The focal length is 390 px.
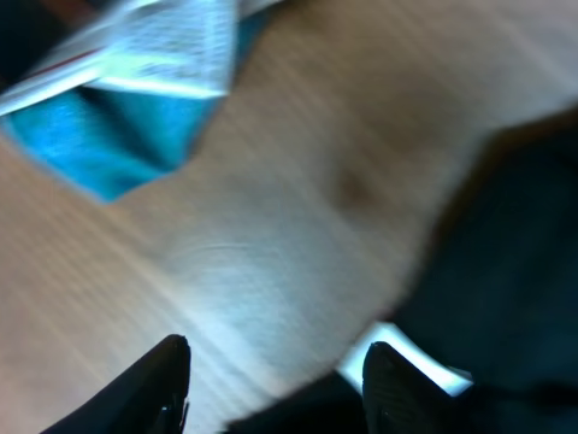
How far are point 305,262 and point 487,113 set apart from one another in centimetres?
8.0

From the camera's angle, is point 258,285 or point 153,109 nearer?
point 153,109

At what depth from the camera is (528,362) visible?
0.448ft

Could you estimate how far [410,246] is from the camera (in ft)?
0.459

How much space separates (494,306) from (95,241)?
16.4 centimetres

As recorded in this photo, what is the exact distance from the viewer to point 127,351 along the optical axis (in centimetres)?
18.3

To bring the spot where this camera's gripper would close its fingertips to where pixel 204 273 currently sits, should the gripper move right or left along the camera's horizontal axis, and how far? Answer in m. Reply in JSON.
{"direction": "left", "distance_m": 0.032}

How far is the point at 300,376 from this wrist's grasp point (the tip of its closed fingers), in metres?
0.074

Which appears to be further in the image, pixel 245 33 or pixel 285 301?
pixel 285 301

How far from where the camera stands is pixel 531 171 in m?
0.125

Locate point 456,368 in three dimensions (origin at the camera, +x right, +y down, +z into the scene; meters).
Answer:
(0.061, 0.055, 0.144)

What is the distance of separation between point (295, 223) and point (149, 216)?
6.3 cm

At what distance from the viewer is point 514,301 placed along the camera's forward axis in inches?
5.25

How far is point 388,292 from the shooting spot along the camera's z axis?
0.145 meters

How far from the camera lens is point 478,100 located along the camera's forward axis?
0.411ft

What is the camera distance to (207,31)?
0.308 ft

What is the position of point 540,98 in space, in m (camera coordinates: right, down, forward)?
(0.077, -0.036, 0.121)

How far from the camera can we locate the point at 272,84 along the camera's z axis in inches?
5.52

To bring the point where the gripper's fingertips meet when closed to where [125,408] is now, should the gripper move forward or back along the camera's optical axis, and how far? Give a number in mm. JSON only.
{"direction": "back", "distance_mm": 36}

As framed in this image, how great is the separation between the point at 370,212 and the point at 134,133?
91mm

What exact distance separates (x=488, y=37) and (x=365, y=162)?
5.3cm

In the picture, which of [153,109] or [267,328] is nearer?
[153,109]

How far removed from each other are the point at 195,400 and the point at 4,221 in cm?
12.7

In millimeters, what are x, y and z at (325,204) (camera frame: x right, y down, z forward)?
(13, -5, 144)

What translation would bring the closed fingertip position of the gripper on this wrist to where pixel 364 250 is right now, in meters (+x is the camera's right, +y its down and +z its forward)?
(0.031, -0.022, 0.049)
